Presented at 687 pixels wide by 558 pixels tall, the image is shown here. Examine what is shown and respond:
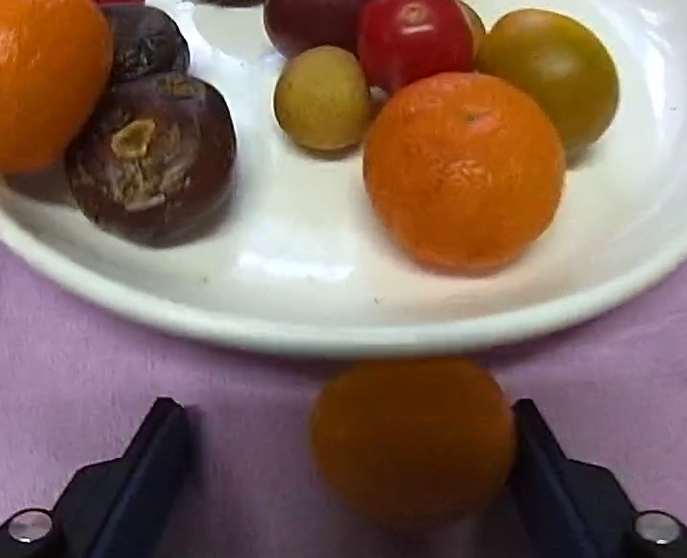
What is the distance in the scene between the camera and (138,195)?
12.1 centimetres

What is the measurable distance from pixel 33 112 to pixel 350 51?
0.086 m

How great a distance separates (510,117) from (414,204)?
27 millimetres

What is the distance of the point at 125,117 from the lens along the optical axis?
127mm

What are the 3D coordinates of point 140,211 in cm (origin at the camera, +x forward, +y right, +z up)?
(12.2, -4.4, 1.4)

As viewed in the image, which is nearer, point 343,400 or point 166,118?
point 343,400

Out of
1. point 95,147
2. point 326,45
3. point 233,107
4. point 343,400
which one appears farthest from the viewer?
point 233,107

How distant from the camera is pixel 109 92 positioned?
13.1 cm

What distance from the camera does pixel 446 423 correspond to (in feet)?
0.320

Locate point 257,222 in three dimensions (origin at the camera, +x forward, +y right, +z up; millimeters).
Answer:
(143, -21, 14)

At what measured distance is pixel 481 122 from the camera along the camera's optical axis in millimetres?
114

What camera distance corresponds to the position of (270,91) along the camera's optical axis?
168 mm

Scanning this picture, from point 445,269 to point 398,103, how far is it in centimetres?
3.9

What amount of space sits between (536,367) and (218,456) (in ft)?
0.245

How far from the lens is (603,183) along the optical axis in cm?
15.2

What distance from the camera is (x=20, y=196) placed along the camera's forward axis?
0.120 metres

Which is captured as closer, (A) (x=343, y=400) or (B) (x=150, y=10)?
(A) (x=343, y=400)

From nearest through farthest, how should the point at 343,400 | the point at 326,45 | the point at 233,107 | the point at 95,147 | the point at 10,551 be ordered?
the point at 10,551
the point at 343,400
the point at 95,147
the point at 326,45
the point at 233,107

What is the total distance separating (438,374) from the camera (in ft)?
0.334

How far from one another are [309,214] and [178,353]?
0.046 m

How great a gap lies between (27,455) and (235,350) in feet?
0.179

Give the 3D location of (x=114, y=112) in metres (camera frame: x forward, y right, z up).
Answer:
(0.128, -0.054, 0.039)

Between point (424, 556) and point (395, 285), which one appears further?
point (395, 285)
